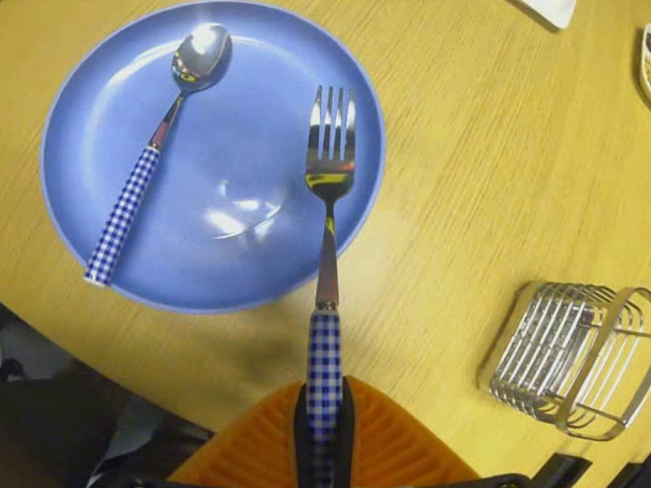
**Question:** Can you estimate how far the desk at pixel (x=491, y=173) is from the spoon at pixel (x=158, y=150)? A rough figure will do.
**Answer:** Going straight from the spoon at pixel (x=158, y=150) to the desk at pixel (x=491, y=173) covers 0.22 metres.

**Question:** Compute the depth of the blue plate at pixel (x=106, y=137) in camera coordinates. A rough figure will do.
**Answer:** Looking through the camera, the blue plate at pixel (x=106, y=137) is about 0.22 metres away.

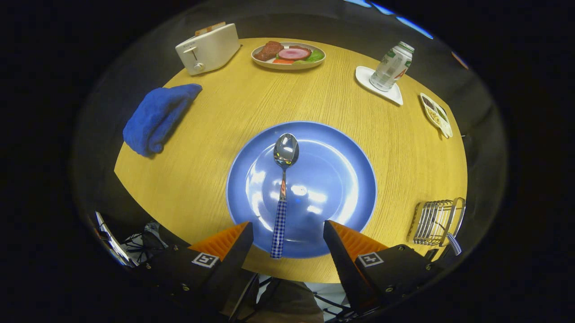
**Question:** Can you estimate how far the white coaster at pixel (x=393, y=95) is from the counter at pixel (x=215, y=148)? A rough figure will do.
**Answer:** Going straight from the counter at pixel (x=215, y=148) to the white coaster at pixel (x=393, y=95) covers 0.43 metres.

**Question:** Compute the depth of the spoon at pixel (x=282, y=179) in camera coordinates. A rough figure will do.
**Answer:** Looking through the camera, the spoon at pixel (x=282, y=179) is about 0.20 metres away.

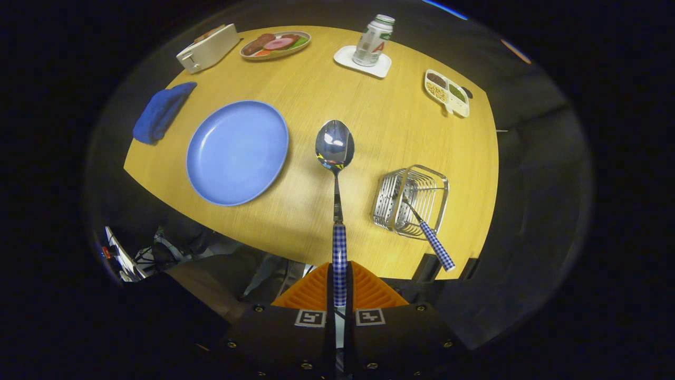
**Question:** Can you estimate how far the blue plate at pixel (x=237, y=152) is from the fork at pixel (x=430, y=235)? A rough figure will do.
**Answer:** Going straight from the fork at pixel (x=430, y=235) to the blue plate at pixel (x=237, y=152) covers 0.34 metres.

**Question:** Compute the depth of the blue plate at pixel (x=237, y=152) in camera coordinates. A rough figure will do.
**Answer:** Looking through the camera, the blue plate at pixel (x=237, y=152) is about 0.26 metres away.

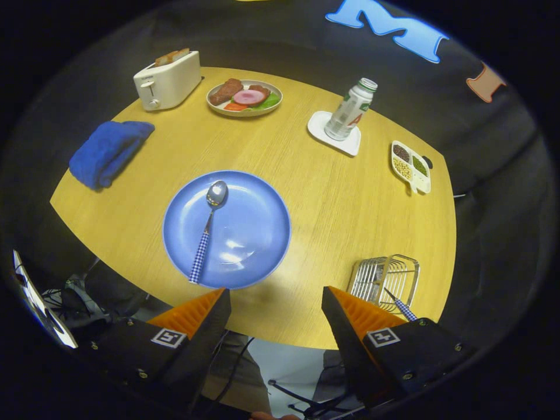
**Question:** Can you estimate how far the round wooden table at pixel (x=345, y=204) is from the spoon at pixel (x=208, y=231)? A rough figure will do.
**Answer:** Going straight from the spoon at pixel (x=208, y=231) to the round wooden table at pixel (x=345, y=204) covers 0.26 metres.

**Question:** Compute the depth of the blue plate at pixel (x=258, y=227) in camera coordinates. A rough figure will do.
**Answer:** Looking through the camera, the blue plate at pixel (x=258, y=227) is about 0.30 metres away.

